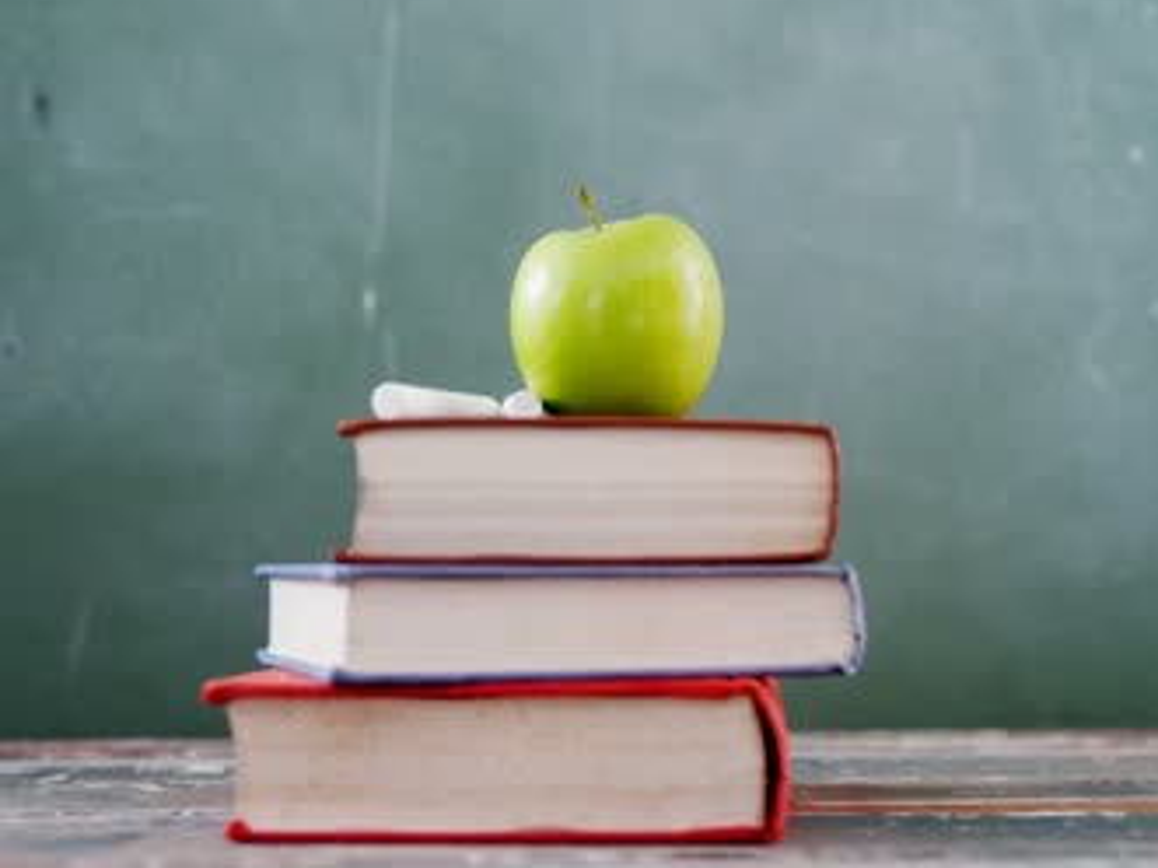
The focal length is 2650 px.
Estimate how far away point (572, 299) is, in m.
0.951
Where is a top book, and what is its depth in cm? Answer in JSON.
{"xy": [592, 491], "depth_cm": 87.8}
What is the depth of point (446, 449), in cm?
87.2
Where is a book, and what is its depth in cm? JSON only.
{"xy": [558, 621], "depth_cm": 87.0}
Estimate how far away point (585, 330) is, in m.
0.950
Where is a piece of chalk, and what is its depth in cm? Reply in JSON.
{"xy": [428, 404], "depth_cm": 92.9}
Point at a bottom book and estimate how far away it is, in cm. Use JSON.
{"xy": [505, 761], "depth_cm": 86.3}
